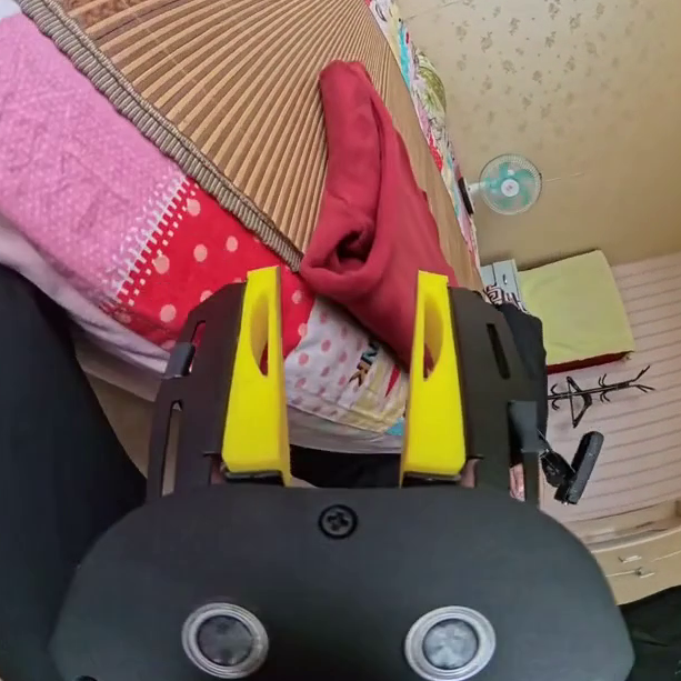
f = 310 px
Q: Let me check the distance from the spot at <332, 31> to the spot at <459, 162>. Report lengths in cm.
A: 176.9
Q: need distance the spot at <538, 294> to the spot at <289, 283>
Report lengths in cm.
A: 287.0
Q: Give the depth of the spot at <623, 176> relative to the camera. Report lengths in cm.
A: 147.0
